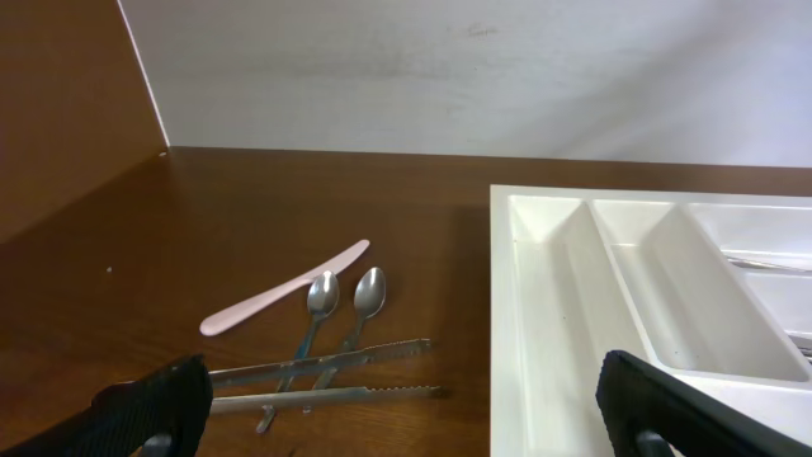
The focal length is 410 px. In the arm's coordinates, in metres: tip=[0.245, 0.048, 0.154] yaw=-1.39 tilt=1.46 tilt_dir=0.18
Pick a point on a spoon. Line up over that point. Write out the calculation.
Spoon: at (371, 291)
Where the gripper would land: below the image
Gap right in the image ≈ -0.036 m
Gap up in the image ≈ 0.206 m
Image right, in the arm's axes = (cos(yaw), sin(yaw)) = (cos(-1.39), sin(-1.39)) = (0.180, -0.984)
Image up, in the arm's axes = (-sin(yaw), cos(yaw)) = (0.984, 0.180)
Move = gap right · image right + gap up · image up = -0.036 · (0.180, -0.984) + 0.206 · (0.984, 0.180) = (0.196, 0.073) m
Goal = tip + move = (0.245, 0.048) + (0.196, 0.073) = (0.441, 0.121) m
Length of the move = √(0.196² + 0.073²) = 0.209 m
Lined up before moving (within 0.02 m)? 0.209 ≥ 0.02, so no
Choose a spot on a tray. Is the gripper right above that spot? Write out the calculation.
Tray: at (615, 278)
Where the gripper would land: below the image
Gap right in the image ≈ 0.151 m
Gap up in the image ≈ 0.176 m
Image right, in the arm's axes = (cos(yaw), sin(yaw)) = (cos(-1.39), sin(-1.39)) = (0.180, -0.984)
Image up, in the arm's axes = (-sin(yaw), cos(yaw)) = (0.984, 0.180)
Move = gap right · image right + gap up · image up = 0.151 · (0.180, -0.984) + 0.176 · (0.984, 0.180) = (0.200, -0.117) m
Goal = tip + move = (0.245, 0.048) + (0.200, -0.117) = (0.445, -0.069) m
Length of the move = √(0.200² + (-0.117)²) = 0.232 m
Lined up (within 0.02 m)? 0.232 ≥ 0.02, so no
